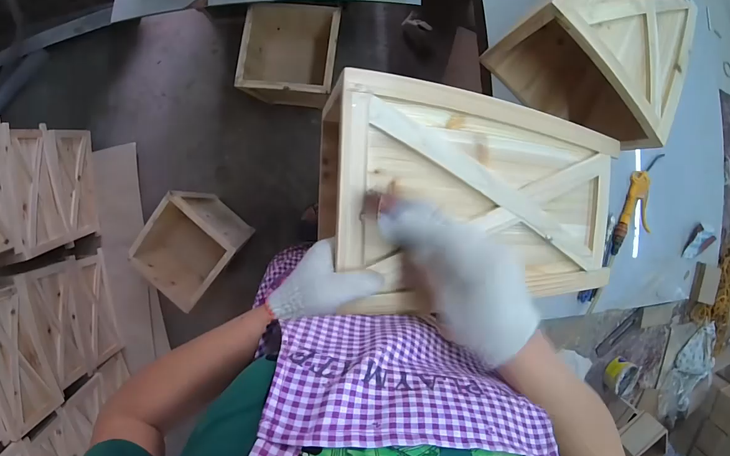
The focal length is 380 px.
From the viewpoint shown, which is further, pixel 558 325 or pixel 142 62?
pixel 142 62

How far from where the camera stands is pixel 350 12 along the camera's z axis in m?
1.214

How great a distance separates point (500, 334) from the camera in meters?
0.286

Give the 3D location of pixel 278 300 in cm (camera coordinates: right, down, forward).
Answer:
(-8.3, 7.0, 35.7)

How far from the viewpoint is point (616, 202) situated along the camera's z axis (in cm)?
64.8

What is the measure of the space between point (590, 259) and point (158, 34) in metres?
1.505

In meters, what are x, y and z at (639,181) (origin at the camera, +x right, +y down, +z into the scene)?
(0.570, -0.103, 0.638)

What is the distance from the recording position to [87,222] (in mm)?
1049

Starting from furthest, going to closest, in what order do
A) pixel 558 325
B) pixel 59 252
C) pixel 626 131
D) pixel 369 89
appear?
pixel 59 252 → pixel 558 325 → pixel 626 131 → pixel 369 89

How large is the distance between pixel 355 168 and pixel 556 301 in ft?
1.787

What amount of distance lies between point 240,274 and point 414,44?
1.043 m

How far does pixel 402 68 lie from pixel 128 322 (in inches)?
52.26

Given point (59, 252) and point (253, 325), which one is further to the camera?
point (59, 252)

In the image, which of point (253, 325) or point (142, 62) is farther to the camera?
point (142, 62)

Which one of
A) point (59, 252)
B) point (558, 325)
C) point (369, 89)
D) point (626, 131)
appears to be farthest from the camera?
point (59, 252)

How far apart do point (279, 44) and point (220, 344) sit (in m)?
0.936

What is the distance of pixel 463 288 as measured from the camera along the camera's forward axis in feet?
0.947

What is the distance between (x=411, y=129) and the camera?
352mm

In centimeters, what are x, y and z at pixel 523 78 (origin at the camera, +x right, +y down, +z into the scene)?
(27.6, -25.9, 58.7)

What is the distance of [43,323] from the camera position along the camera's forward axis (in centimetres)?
75.2

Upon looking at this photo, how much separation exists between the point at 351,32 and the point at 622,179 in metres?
0.998

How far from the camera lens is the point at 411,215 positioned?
0.346 meters

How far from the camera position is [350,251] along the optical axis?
356mm
